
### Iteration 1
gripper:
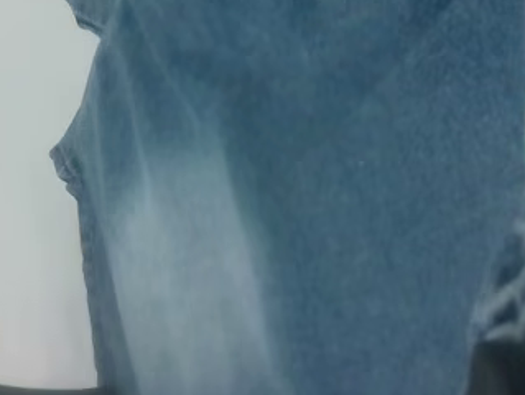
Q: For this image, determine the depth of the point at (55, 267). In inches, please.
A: 25.6 inches.
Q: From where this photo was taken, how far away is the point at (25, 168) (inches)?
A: 27.5 inches.

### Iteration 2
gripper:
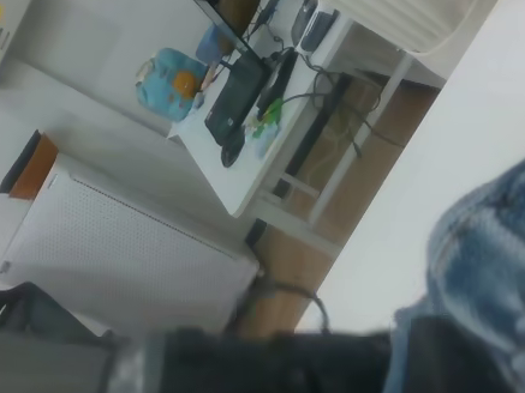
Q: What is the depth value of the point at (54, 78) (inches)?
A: 119.3 inches.
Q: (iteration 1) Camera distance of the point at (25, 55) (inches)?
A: 26.3 inches.
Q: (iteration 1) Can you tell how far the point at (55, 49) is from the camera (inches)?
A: 23.5 inches.

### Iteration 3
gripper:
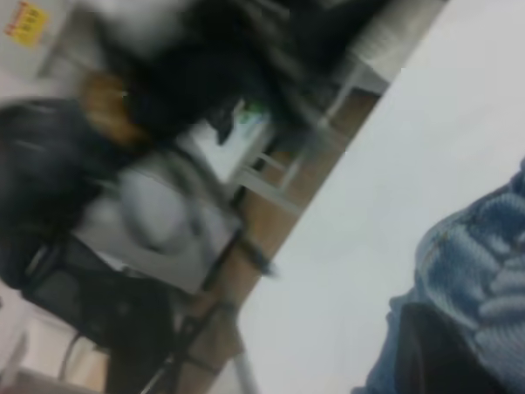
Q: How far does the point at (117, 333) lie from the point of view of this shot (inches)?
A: 102.8 inches.
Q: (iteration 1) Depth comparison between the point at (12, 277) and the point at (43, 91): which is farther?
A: The point at (12, 277).
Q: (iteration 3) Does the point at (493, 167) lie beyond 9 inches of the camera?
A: Yep.

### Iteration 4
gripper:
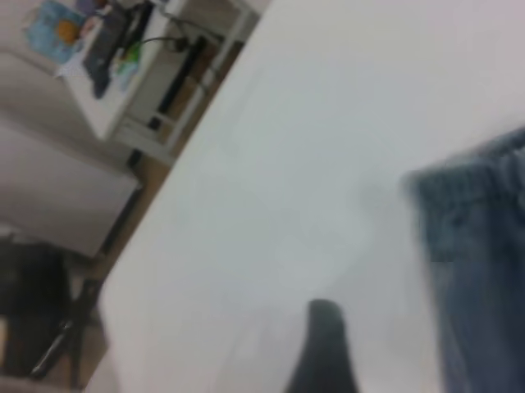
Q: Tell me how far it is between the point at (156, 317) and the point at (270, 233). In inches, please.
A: 7.1 inches.
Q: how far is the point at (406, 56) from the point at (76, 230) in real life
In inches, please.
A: 110.8 inches.
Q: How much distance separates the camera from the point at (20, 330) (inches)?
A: 91.3 inches.
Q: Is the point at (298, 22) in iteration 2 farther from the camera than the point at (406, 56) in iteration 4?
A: Yep.

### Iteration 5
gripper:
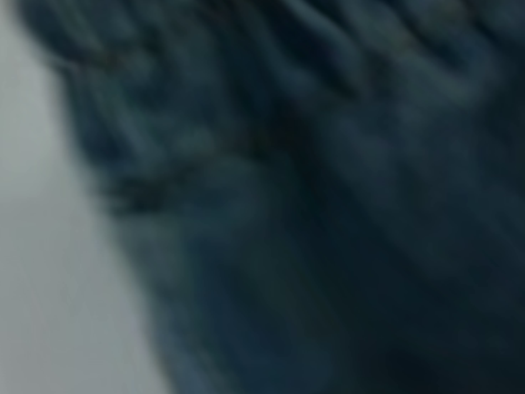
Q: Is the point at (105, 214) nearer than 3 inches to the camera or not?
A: Nope.
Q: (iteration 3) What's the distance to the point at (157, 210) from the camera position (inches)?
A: 117.7 inches.
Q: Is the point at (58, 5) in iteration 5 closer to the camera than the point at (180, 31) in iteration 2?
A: Yep.
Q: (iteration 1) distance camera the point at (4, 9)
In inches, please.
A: 27.9 inches.
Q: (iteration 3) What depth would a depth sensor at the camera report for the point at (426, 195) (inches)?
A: 23.4 inches.
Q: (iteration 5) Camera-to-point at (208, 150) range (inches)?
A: 8.4 inches.
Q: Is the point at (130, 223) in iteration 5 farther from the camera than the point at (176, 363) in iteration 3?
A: Nope.
